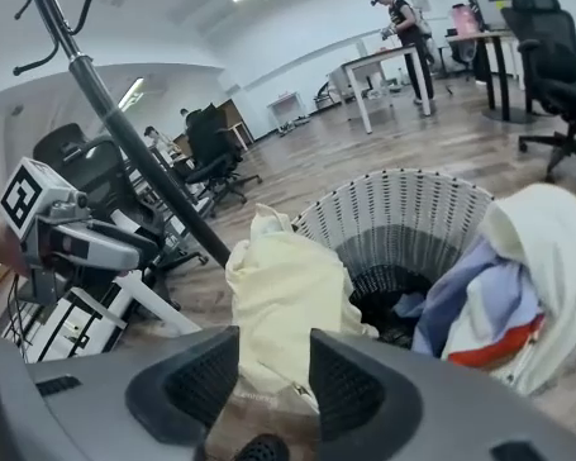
Compute the depth of the wicker laundry basket at pixel (399, 208) in camera coordinates. (Unit: mm) Number only.
418

Camera-to-point (255, 95) range? (Unit: mm) Number only.
4329

How far do you reckon point (309, 397) is from the wicker laundry basket at pixel (399, 208)? (Unit: mm) Number only.
417

If I'm looking through this camera, how far away is point (347, 161)? (Unit: mm) Number only.
1531

How far away from the viewer does point (362, 101) sit? (Unit: mm) Number only.
1673

If I'm looking through this camera, how far away is point (160, 177)? (Unit: mm) Number only.
375

